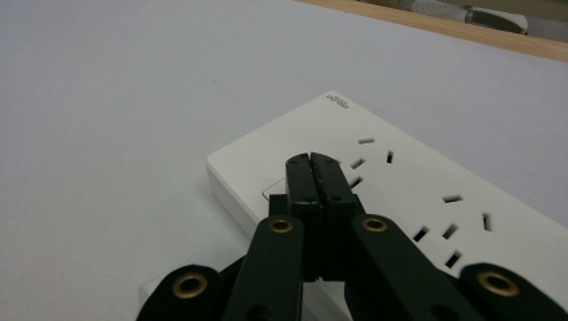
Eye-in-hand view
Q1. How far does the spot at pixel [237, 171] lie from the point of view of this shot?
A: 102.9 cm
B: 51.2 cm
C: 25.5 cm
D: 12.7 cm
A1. D

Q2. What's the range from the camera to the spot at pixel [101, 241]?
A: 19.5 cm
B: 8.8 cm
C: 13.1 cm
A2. C

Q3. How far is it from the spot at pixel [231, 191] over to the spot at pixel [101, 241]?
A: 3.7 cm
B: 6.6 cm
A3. B

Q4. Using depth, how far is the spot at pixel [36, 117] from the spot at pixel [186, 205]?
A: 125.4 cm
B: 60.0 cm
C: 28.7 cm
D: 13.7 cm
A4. D

